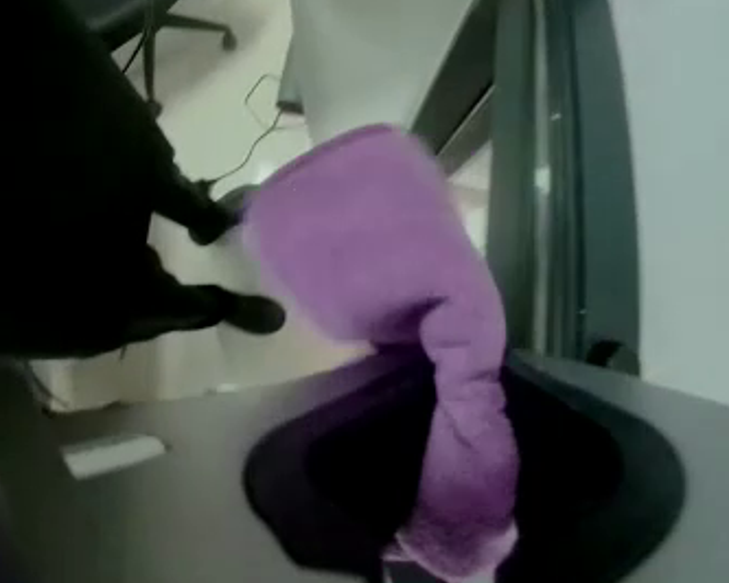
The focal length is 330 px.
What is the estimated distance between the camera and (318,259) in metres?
0.097

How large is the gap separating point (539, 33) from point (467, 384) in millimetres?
268

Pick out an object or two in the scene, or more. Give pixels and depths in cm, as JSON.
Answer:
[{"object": "cloth", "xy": [392, 264], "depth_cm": 9.4}, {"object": "frame rail", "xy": [548, 134], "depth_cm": 18.4}]

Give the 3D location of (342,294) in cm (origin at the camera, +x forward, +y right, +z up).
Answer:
(9.9, -0.6, -0.1)

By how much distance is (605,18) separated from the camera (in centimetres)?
17.2

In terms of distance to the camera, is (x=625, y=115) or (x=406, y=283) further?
(x=625, y=115)

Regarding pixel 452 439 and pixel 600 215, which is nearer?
pixel 452 439

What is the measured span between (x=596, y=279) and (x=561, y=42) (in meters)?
0.190

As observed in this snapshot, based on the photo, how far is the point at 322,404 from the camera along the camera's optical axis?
79mm

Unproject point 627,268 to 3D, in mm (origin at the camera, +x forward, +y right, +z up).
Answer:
(178, 172, 5)

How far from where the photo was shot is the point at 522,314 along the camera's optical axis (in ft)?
0.666

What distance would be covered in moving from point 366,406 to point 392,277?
34 mm

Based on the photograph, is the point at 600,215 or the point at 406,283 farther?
the point at 600,215

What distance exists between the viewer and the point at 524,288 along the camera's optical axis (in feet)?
0.659

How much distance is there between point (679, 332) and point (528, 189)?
0.140 metres

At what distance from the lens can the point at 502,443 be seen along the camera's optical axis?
9.8 centimetres

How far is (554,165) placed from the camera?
182mm

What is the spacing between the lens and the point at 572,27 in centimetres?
17.2
